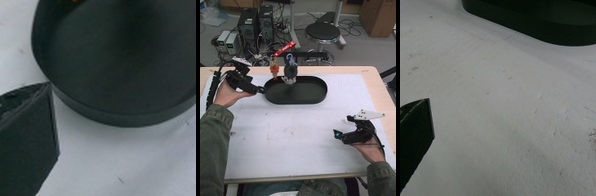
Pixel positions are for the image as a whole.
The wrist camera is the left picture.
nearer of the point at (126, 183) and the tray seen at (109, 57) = point at (126, 183)
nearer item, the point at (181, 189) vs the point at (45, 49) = point at (181, 189)
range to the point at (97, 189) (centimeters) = 23
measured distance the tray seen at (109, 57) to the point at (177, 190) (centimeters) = 12
